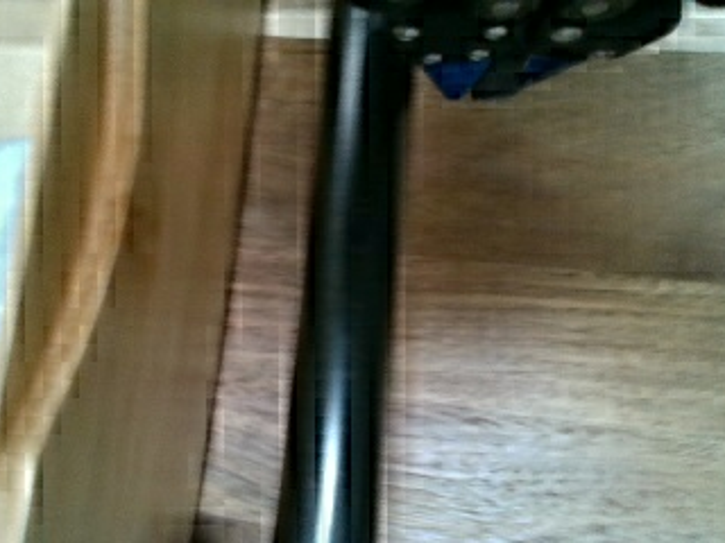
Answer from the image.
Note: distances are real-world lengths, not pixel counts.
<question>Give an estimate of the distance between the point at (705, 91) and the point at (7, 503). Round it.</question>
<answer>8 inches</answer>
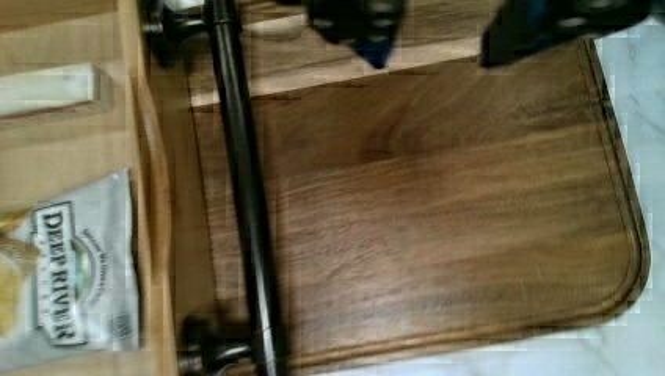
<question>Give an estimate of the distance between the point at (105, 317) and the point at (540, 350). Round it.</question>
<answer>12 inches</answer>
